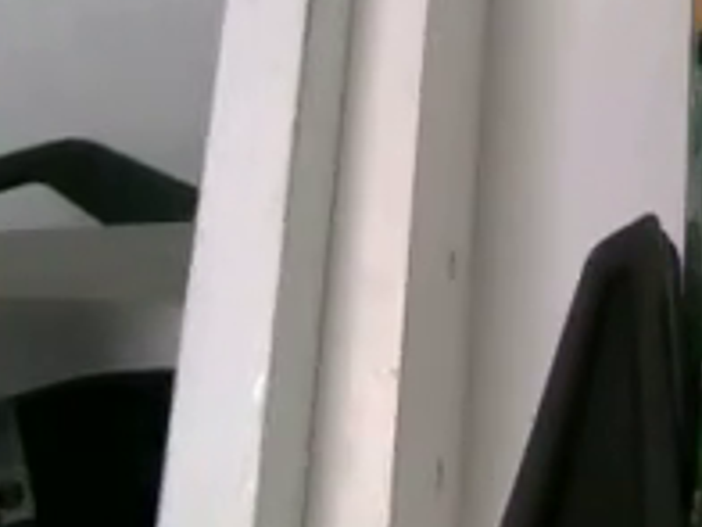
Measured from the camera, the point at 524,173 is 42 cm away.
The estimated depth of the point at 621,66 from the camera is 42 cm.
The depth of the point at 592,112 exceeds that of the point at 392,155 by 15 cm.
